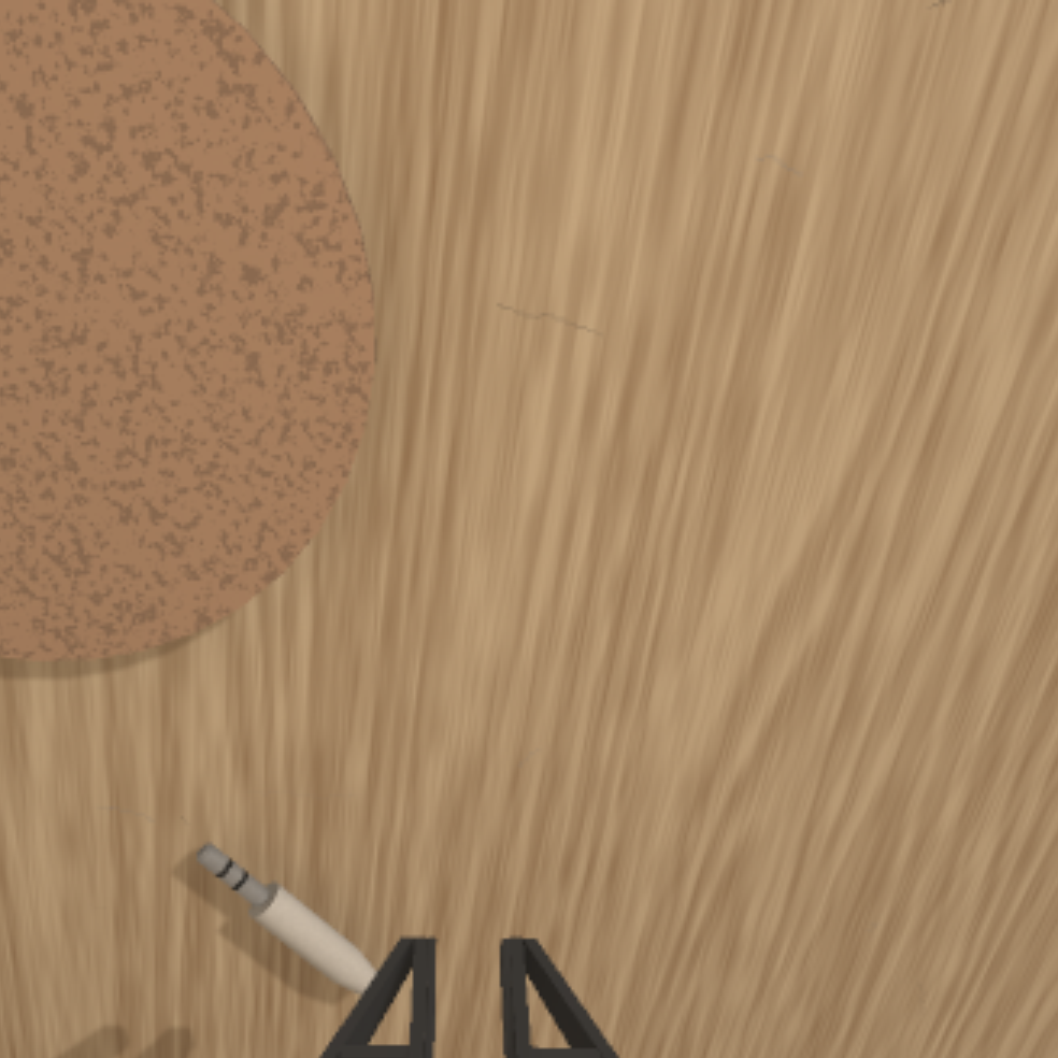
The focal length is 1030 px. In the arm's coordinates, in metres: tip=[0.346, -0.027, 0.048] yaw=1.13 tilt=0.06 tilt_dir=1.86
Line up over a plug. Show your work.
Plug: pixel (291, 924)
Where the gripper would land: (451, 743)
Gap right in the picture: about -0.027 m
Gap up in the picture: about -0.030 m
Picture right, in the arm's axes = (cos(yaw), sin(yaw)) = (cos(1.13), sin(1.13)) = (0.427, 0.904)
Picture up, in the arm's axes = (-sin(yaw), cos(yaw)) = (-0.904, 0.427)
Move = gap right * picture right + gap up * picture up = -0.027 * (0.427, 0.904) + (-0.030) * (-0.904, 0.427) = (0.016, -0.037) m
New position = tip + move = (0.346, -0.027) + (0.016, -0.037) = (0.362, -0.064) m
Length of the move = sqrt(0.016^2 + (-0.037)^2) = 0.040 m
Lined up already (within 0.02 m)? 0.040 >= 0.02, so no
